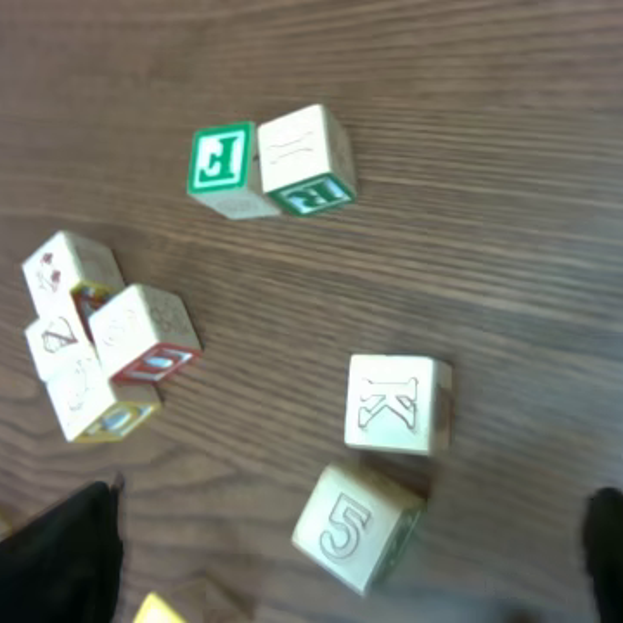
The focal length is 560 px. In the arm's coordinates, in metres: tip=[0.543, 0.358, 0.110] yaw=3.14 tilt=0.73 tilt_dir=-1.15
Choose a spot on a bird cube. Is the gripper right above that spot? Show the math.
Bird cube: at (308, 173)
Going straight down, the gripper lands at: (480, 475)
Error right in the image ≈ -0.056 m
Error up in the image ≈ 0.112 m
Image right, in the arm's axes = (cos(yaw), sin(yaw)) = (cos(3.14), sin(3.14)) = (-1.000, 0.002)
Image up, in the arm's axes = (-sin(yaw), cos(yaw)) = (-0.002, -1.000)
Move = error right * image right + error up * image up = -0.056 * (-1.000, 0.002) + 0.112 * (-0.002, -1.000) = (0.056, -0.112) m
Target = tip + move = (0.543, 0.358) + (0.056, -0.112) = (0.599, 0.246) m
Length of the move = sqrt(0.056^2 + (-0.112)^2) = 0.125 m
Lined up (within 0.02 m)? 0.125 >= 0.02, so no
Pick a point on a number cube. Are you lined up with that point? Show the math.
Number cube: at (224, 173)
Going straight down, the gripper lands at: (480, 475)
Error right in the image ≈ -0.096 m
Error up in the image ≈ 0.119 m
Image right, in the arm's axes = (cos(yaw), sin(yaw)) = (cos(3.14), sin(3.14)) = (-1.000, 0.002)
Image up, in the arm's axes = (-sin(yaw), cos(yaw)) = (-0.002, -1.000)
Move = error right * image right + error up * image up = -0.096 * (-1.000, 0.002) + 0.119 * (-0.002, -1.000) = (0.096, -0.119) m
Target = tip + move = (0.543, 0.358) + (0.096, -0.119) = (0.639, 0.239) m
Length of the move = sqrt(0.096^2 + (-0.119)^2) = 0.153 m
Lined up (within 0.02 m)? 0.153 >= 0.02, so no
